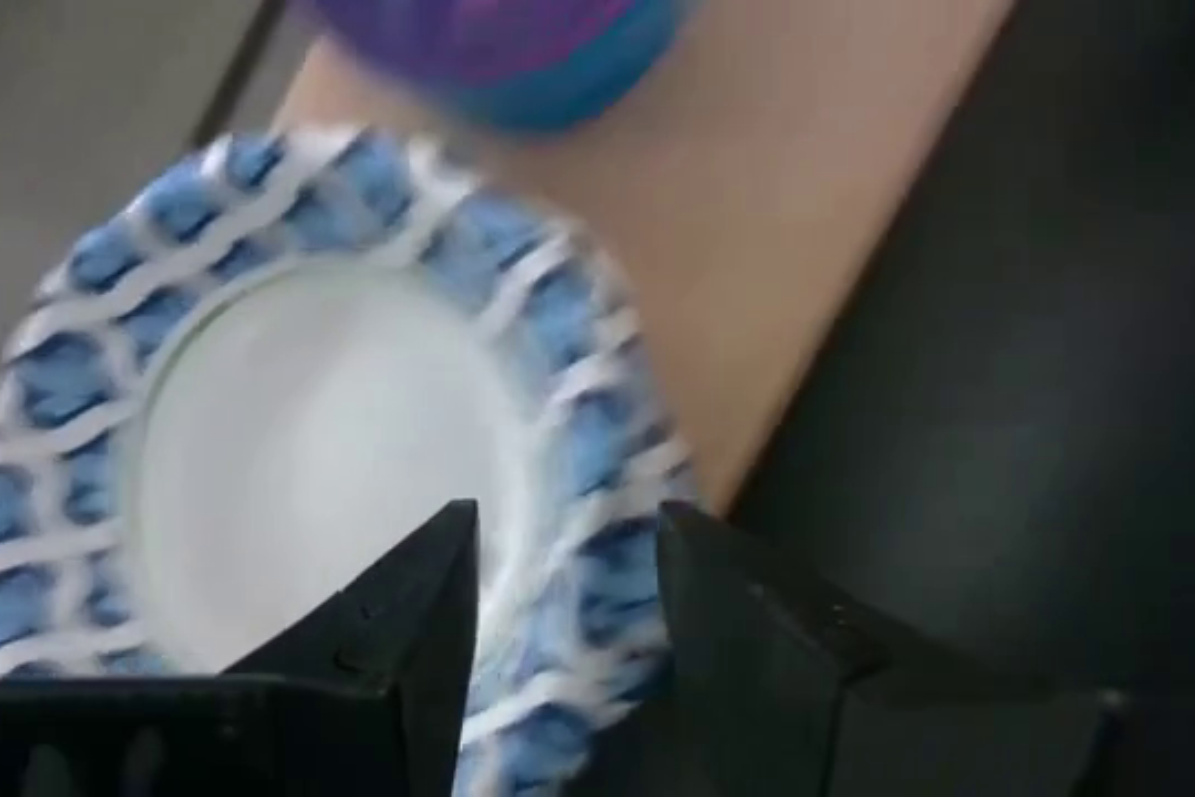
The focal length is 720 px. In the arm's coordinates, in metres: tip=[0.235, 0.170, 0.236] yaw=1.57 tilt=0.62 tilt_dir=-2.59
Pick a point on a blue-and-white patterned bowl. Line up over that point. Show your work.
Blue-and-white patterned bowl: pixel (352, 198)
Going straight down, the gripper lands at: (635, 529)
Error right in the picture ≈ -0.076 m
Error up in the picture ≈ 0.091 m
Picture right, in the arm's axes = (cos(yaw), sin(yaw)) = (cos(1.57), sin(1.57)) = (0.001, 1.000)
Picture up, in the arm's axes = (-sin(yaw), cos(yaw)) = (-1.000, 0.001)
Move = error right * picture right + error up * picture up = -0.076 * (0.001, 1.000) + 0.091 * (-1.000, 0.001) = (-0.091, -0.076) m
Goal = tip + move = (0.235, 0.170) + (-0.091, -0.076) = (0.144, 0.094) m
Length of the move = sqrt((-0.091)^2 + (-0.076)^2) = 0.119 m
Already lined up (within 0.02 m)? 0.119 >= 0.02, so no
